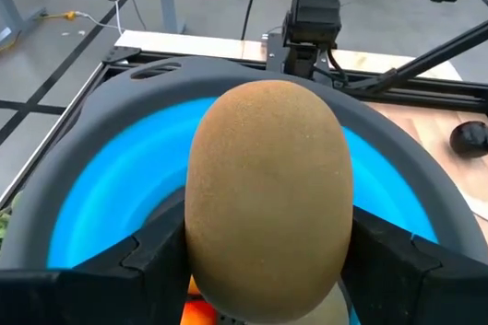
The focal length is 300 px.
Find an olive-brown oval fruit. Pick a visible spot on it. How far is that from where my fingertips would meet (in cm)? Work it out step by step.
Where the fingertips would meet: pixel (264, 214), depth ≈ 11.0 cm
Olive-brown oval fruit: pixel (267, 168), depth ≈ 6.9 cm
Forward = object depth − fingertip depth = 6.9 − 11.0 = -4.1 cm
Right of the fingertips ≈ -0.3 cm
Down from the fingertips ≈ -1.7 cm
Distance = √(forward² + right² + down²) = √((-4.1)² + (-0.3)² + (-1.7)²) = 4.4 cm
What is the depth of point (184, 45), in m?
0.653
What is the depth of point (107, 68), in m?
0.567
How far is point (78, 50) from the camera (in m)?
2.183
